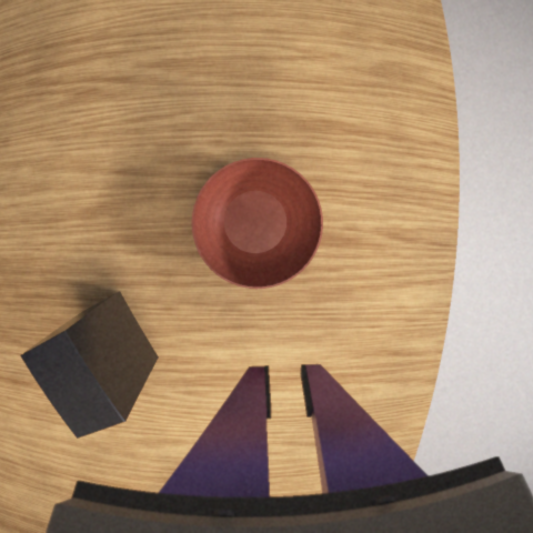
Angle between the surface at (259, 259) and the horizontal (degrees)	45
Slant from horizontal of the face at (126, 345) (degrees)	90
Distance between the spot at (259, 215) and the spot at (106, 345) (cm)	13.4
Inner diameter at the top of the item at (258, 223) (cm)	7.9
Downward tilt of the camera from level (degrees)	80
